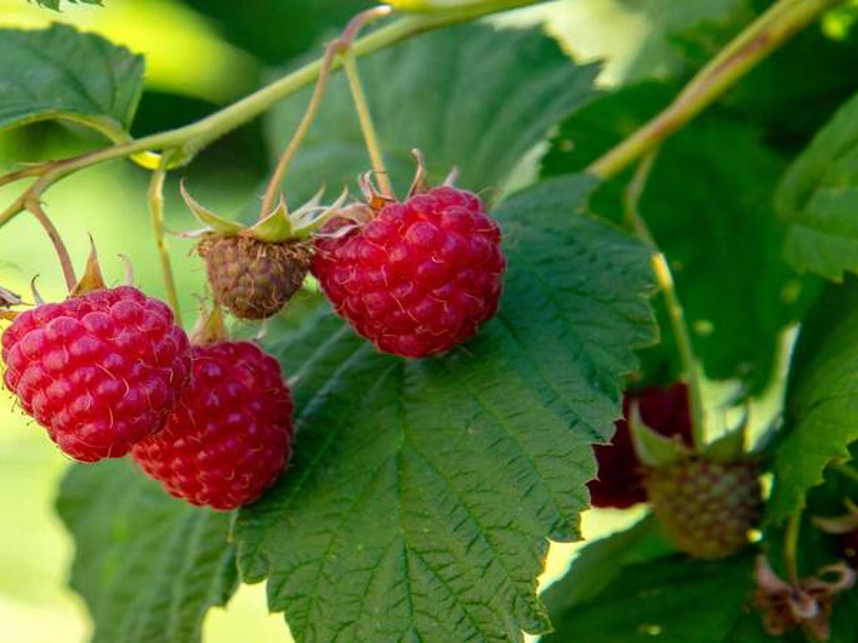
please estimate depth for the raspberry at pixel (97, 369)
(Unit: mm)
238 mm
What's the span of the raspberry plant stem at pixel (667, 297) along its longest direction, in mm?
37 mm
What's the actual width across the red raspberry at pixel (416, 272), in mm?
20 mm
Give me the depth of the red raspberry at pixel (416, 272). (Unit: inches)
9.8 in
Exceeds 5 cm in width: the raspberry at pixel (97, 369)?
no
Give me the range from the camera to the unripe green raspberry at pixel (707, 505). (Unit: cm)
27.8 cm
